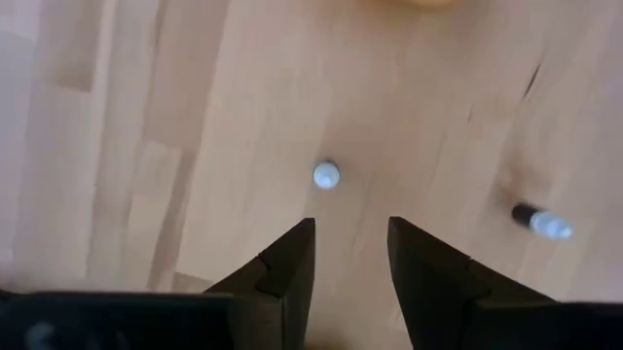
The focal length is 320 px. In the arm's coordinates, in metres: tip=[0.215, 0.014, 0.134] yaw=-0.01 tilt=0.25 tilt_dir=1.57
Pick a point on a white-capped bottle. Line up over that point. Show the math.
White-capped bottle: pixel (326, 174)
Where the gripper would land: (328, 186)
Error right in the picture ≈ -0.002 m
Error up in the picture ≈ 0.009 m
Picture right, in the arm's axes = (cos(yaw), sin(yaw)) = (cos(-0.01), sin(-0.01)) = (1.000, -0.010)
Picture up, in the arm's axes = (-sin(yaw), cos(yaw)) = (0.010, 1.000)
Move = error right × picture right + error up × picture up = -0.002 × (1.000, -0.010) + 0.009 × (0.010, 1.000) = (-0.002, 0.009) m
Goal = tip + move = (0.215, 0.014) + (-0.002, 0.009) = (0.213, 0.023) m
Distance to move = √((-0.002)² + 0.009²) = 0.009 m
Lined up before the move (within 0.02 m)? 0.009 < 0.02, so yes
